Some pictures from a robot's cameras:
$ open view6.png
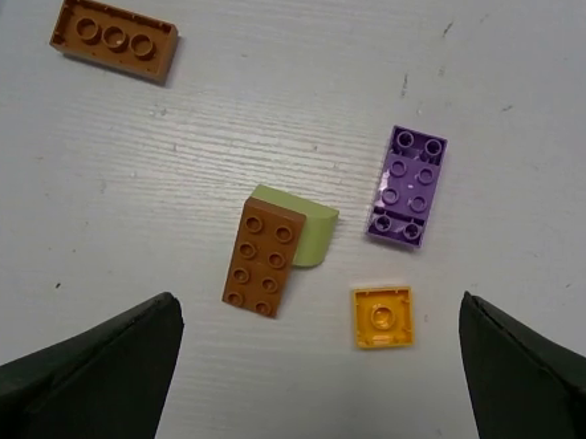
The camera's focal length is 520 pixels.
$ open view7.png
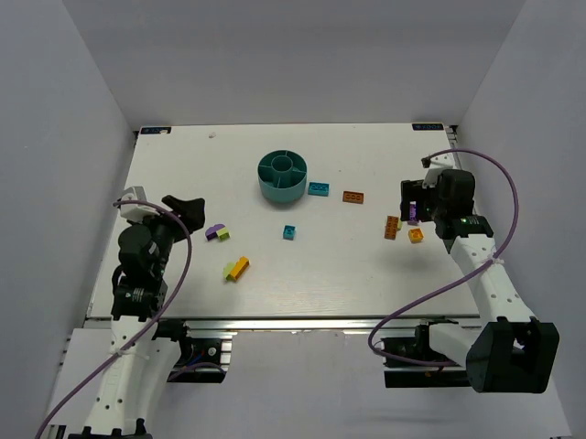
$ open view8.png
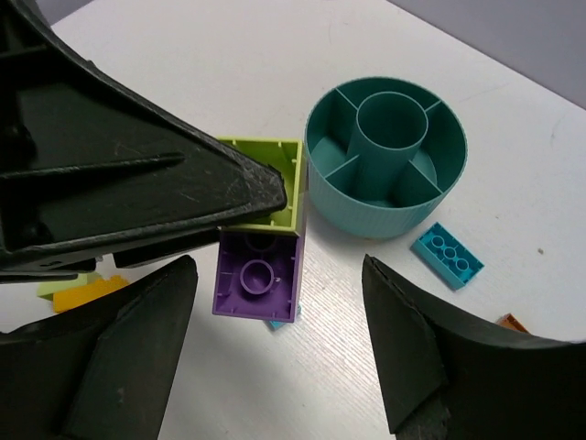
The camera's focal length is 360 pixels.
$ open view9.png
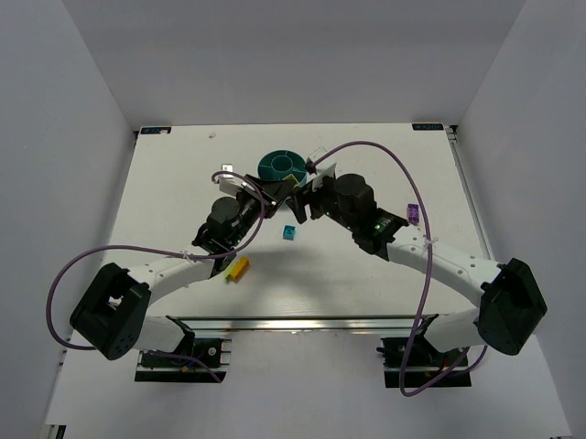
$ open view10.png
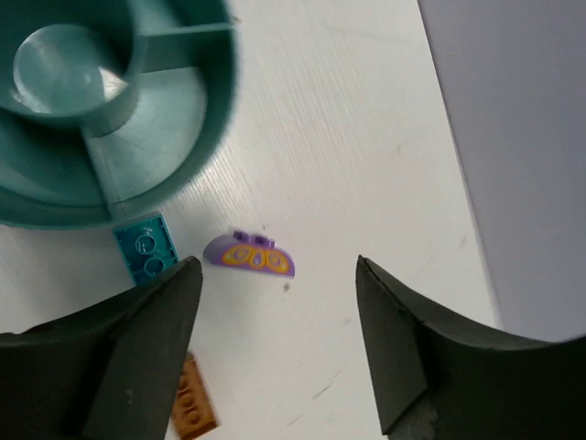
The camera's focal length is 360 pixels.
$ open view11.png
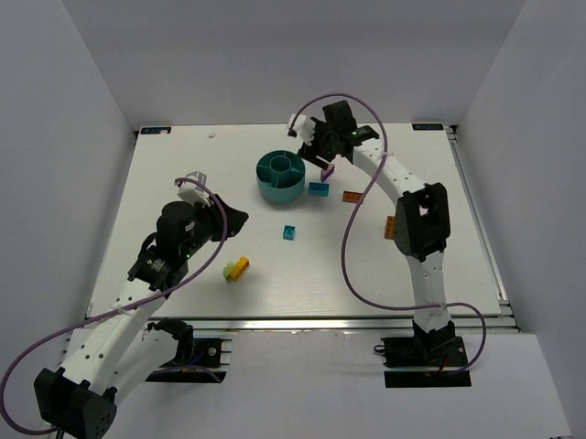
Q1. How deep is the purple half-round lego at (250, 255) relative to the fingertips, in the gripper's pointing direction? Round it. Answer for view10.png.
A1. 8 centimeters

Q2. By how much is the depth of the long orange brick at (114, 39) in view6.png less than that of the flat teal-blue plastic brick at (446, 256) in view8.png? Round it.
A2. 8 centimeters

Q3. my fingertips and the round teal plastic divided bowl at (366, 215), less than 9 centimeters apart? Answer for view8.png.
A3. no

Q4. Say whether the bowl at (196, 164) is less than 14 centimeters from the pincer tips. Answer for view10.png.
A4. yes

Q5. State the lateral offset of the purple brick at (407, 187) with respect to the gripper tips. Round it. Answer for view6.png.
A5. 4 centimeters to the right

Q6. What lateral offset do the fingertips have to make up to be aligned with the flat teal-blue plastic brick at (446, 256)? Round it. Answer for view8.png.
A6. 17 centimeters to the right

